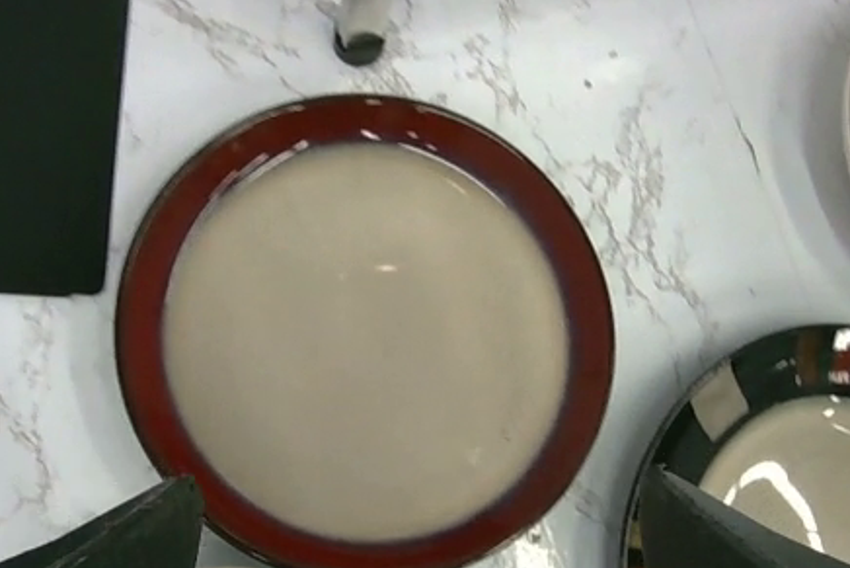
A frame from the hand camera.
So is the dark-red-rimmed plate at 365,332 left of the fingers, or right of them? left
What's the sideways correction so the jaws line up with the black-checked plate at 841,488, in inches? right 7.8
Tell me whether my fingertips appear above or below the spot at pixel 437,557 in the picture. above
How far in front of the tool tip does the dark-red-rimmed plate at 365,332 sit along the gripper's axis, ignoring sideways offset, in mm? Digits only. 149
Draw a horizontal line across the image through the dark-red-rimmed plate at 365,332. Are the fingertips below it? yes
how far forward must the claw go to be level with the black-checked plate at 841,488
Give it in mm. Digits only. 113
